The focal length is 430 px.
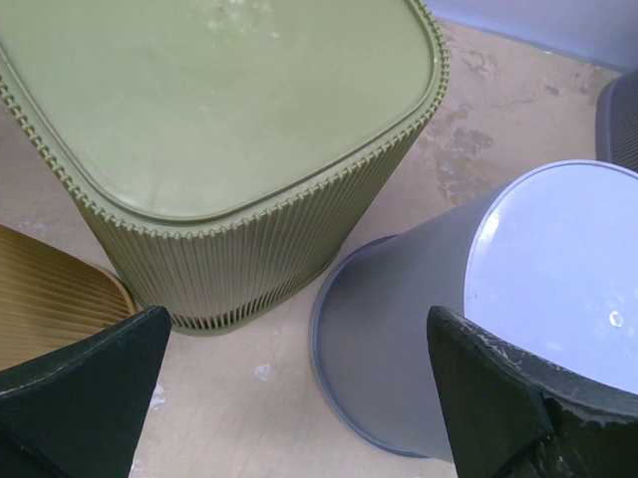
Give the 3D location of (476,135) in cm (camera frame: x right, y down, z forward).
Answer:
(21.5, -14.2, 58.8)

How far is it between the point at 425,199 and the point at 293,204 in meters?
0.389

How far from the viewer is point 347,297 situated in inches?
16.52

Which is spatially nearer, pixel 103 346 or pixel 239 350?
pixel 103 346

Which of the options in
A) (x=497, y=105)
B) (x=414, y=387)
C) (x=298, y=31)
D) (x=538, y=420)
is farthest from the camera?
(x=497, y=105)

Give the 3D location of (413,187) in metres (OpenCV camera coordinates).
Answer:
(0.119, -0.065, 0.545)

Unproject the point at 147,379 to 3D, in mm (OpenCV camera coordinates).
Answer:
(-51, 42, 127)

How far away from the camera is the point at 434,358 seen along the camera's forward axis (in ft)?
0.454

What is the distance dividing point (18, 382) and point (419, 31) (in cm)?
22.6

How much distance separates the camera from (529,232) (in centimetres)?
24.1

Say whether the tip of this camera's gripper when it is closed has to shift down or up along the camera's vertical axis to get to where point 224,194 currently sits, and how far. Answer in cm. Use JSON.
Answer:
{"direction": "up", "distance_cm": 4.4}

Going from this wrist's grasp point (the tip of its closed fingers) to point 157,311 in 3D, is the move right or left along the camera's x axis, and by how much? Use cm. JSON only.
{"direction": "left", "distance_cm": 4.5}

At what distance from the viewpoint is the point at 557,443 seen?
0.070m

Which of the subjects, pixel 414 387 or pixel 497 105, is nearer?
pixel 414 387

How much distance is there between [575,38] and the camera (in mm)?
653

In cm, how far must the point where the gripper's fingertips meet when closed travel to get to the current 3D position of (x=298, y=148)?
7.7

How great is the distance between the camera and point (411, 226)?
53.1 centimetres

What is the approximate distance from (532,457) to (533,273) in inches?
6.97

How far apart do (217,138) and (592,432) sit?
164 mm

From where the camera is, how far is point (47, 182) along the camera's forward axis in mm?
452

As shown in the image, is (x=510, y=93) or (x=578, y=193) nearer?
(x=578, y=193)

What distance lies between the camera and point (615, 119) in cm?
61.0

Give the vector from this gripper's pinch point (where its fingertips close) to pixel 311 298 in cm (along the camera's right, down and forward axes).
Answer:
(-0.2, 4.1, 33.1)

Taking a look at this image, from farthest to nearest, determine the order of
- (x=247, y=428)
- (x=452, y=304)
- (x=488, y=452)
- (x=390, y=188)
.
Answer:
1. (x=390, y=188)
2. (x=247, y=428)
3. (x=452, y=304)
4. (x=488, y=452)

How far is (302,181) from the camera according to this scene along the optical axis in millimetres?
186

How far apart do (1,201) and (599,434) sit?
0.530 metres

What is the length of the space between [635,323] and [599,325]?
24 mm
